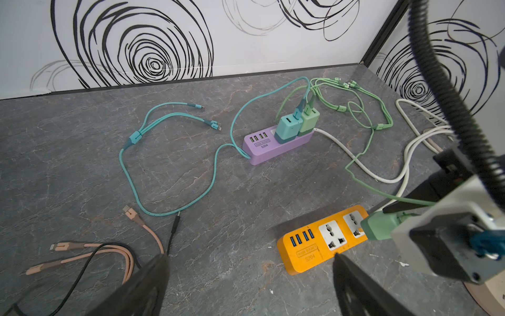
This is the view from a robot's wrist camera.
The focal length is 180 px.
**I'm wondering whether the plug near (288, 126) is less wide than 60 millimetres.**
Yep.

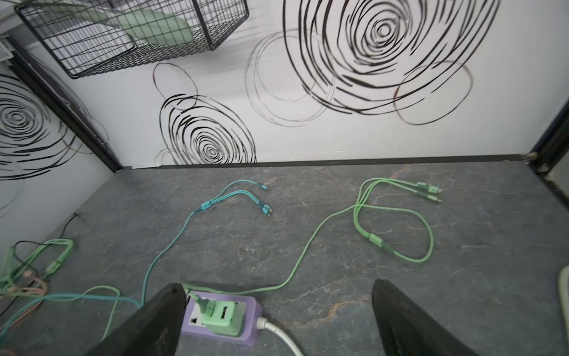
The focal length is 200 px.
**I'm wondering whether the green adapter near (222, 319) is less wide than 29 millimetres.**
Nope.

